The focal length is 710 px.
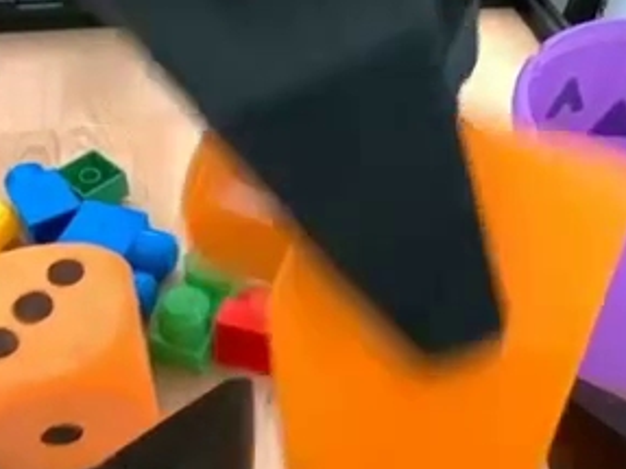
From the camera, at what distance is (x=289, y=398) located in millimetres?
95

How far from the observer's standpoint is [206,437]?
80 millimetres

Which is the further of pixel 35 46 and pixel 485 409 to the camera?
pixel 35 46

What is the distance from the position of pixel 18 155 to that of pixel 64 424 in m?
0.245

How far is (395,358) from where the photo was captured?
90 millimetres

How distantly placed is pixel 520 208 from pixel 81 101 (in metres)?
0.485

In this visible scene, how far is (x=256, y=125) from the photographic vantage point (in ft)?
0.277

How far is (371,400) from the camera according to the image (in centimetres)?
9.2

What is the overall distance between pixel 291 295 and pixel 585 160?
0.134ft

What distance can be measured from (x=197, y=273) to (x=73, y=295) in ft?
0.275

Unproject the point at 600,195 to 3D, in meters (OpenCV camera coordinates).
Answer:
(0.035, -0.005, 0.085)

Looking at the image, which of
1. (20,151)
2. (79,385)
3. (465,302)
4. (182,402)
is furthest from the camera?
(20,151)

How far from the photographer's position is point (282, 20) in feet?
0.279

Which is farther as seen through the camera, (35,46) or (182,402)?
(35,46)

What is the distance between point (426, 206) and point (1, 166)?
17.52 inches

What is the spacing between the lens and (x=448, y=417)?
0.295 feet

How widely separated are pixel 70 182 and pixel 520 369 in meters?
0.383

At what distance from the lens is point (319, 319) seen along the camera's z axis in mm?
92

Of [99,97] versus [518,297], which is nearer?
[518,297]

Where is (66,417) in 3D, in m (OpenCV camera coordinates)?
(-0.102, 0.076, 0.287)

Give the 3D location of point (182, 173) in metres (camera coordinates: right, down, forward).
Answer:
(-0.087, -0.040, 0.474)

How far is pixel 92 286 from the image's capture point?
1.000ft

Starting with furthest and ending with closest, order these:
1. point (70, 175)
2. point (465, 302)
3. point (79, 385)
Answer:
point (70, 175) → point (79, 385) → point (465, 302)
